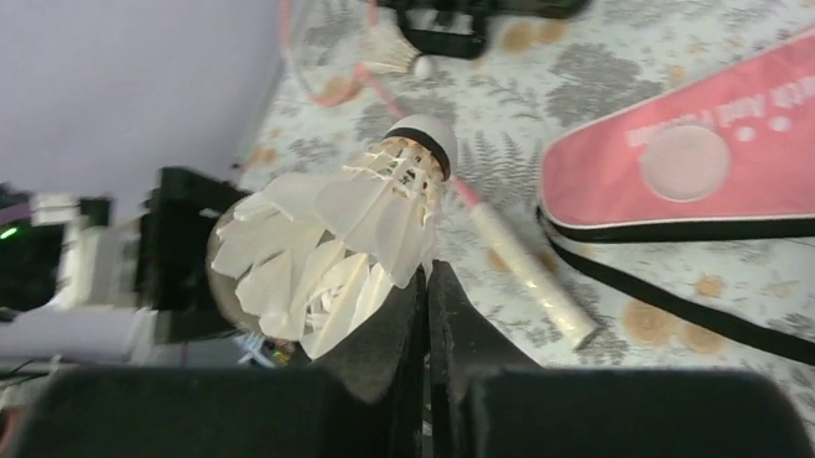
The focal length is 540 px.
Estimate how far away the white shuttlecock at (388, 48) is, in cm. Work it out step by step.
Real span ≈ 6.6 cm
Opposite edges: (367, 45), (422, 53)
Span in pixels = sqrt((422 - 367)^2 + (53 - 45)^2) = 56 px
Depth = focal length * real span / span in pixels = 540 * 6.6 / 56 = 63.6 cm
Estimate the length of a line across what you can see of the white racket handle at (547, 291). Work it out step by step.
Real span ≈ 15.8 cm
Opposite edges: (477, 207), (586, 338)
Span in pixels = sqrt((586 - 477)^2 + (338 - 207)^2) = 170 px
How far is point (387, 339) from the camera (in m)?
0.088
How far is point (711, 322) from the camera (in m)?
0.411
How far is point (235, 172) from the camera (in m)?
0.855
